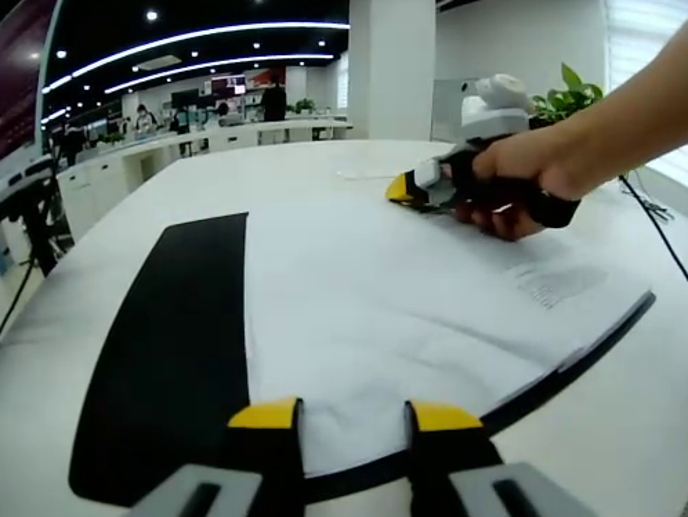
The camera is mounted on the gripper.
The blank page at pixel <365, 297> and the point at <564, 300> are 14.9 cm apart.
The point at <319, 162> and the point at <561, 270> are 52.8 cm apart.
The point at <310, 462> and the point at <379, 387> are 4.8 cm apart.
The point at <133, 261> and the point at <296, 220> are 18.3 cm apart.
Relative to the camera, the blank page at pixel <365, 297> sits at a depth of 18.6 cm.
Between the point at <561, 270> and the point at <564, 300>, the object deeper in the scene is the point at <561, 270>.
